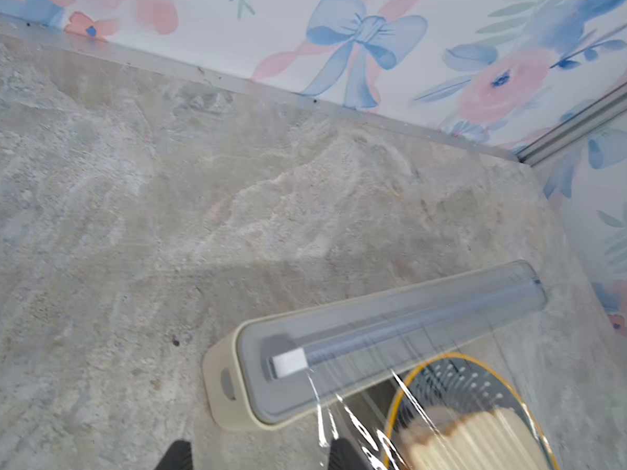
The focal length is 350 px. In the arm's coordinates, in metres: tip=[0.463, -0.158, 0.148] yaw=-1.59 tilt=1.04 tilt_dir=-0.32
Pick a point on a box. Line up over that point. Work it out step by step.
Box: pixel (366, 347)
Spot straight below the gripper: (159, 454)
Offset right in the picture: about 0.109 m
Offset up in the picture: about 0.055 m
Picture right, in the arm's axes = (cos(yaw), sin(yaw)) = (cos(-1.59), sin(-1.59)) = (-0.019, -1.000)
Picture up, in the arm's axes = (-sin(yaw), cos(yaw)) = (1.000, -0.019)
Move = offset right * picture right + offset up * picture up = 0.109 * (-0.019, -1.000) + 0.055 * (1.000, -0.019) = (0.053, -0.110) m
Target = tip + move = (0.463, -0.158) + (0.053, -0.110) = (0.516, -0.268) m
Distance to move = sqrt(0.053^2 + (-0.110)^2) = 0.122 m
Already lined up (within 0.02 m)? 0.122 >= 0.02, so no
